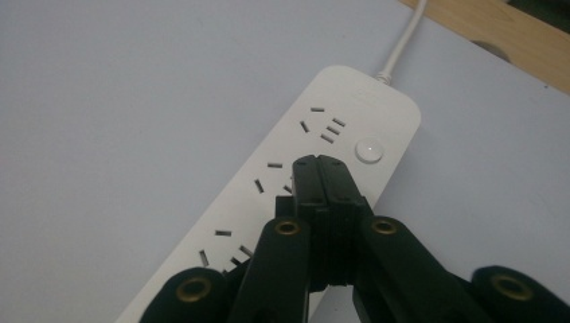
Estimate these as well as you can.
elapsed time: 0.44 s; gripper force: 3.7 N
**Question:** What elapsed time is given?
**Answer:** The elapsed time is 0.44 s.

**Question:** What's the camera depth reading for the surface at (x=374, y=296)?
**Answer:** The depth is 6.4 cm.

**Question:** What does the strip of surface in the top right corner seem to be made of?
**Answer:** It seems to be made of wood.

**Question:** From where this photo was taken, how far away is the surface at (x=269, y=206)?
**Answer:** 14.2 cm from the camera.

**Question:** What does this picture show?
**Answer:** A dark robotic gripper with closed jaws is held over a white power strip lying on a pale surface.

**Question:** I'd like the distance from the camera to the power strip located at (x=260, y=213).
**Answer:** Maybe 14.1 cm.

